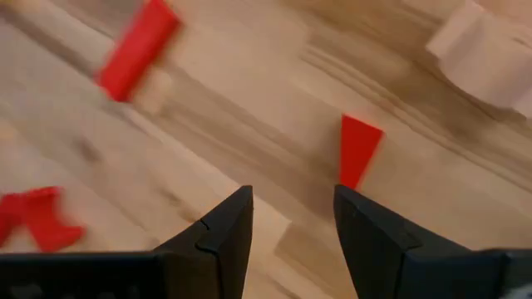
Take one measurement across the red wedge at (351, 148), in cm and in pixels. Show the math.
Actual size ≈ 4.0 cm
Opposite edges: (339, 177), (363, 123)
Apparent size = √((363 − 339)² + (177 − 123)²) = 59 px
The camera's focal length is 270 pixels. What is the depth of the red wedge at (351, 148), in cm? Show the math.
Depth = focal length × actual size ÷ apparent size = 270 × 4.0 ÷ 59 = 18.3 cm
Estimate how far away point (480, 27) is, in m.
0.16
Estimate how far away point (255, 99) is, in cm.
20.6
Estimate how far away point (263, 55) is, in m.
0.20
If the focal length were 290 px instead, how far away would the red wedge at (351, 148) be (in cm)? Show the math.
Depth = focal length × actual size ÷ apparent size = 290 × 4.0 ÷ 59 = 19.7 cm
